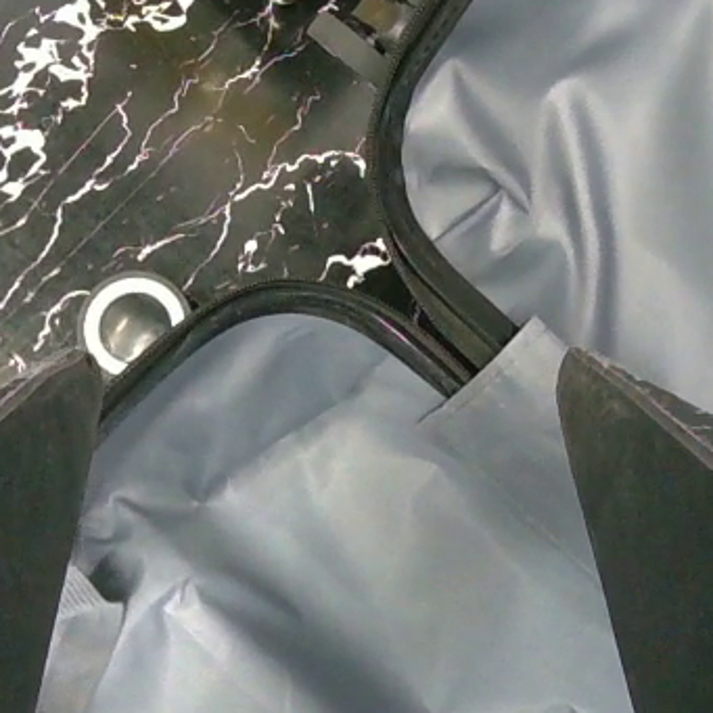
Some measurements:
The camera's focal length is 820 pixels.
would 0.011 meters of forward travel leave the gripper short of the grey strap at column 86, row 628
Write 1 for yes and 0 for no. 1
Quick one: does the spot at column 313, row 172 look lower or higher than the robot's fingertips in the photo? higher
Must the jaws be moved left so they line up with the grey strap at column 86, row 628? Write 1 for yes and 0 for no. 1
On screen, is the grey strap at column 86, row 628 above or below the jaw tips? below
